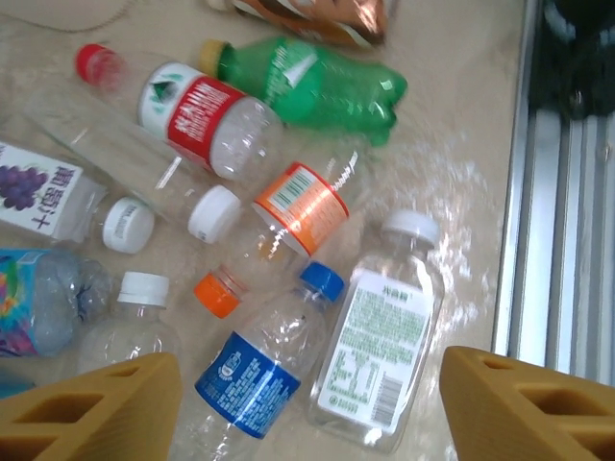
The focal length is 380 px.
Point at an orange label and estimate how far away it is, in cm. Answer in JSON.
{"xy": [300, 199], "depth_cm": 24.5}
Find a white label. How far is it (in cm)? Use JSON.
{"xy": [370, 372], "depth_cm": 24.0}
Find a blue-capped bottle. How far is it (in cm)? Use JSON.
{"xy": [235, 400], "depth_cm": 21.8}
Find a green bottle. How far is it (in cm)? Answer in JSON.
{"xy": [317, 88], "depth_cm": 27.2}
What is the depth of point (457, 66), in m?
0.34
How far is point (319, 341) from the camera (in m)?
0.24
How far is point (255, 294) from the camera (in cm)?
27.9
